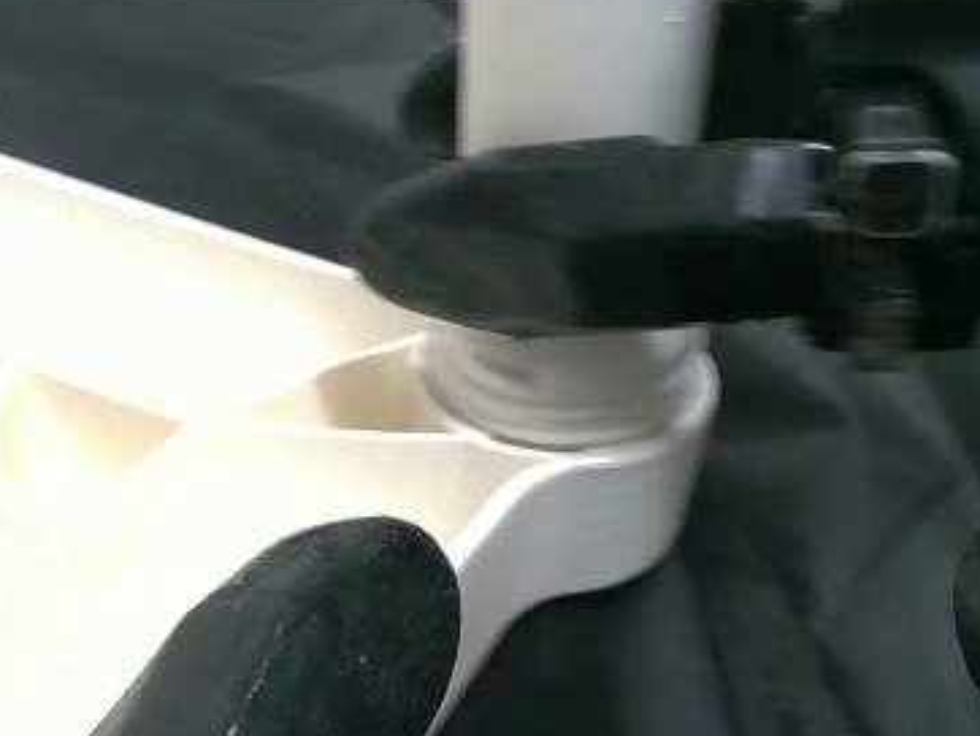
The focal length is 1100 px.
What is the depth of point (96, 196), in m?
0.22
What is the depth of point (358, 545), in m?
0.09
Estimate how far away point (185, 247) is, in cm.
21.9
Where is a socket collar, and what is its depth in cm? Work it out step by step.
Location: (556, 415)
Edges: (420, 385), (709, 391)
Span in pixels = sqrt((709 - 420)**2 + (391 - 385)**2) = 289 px
True span ~ 5.3 cm
Distance = focal length * true span / span in pixels = 1100 * 5.3 / 289 = 20.2 cm
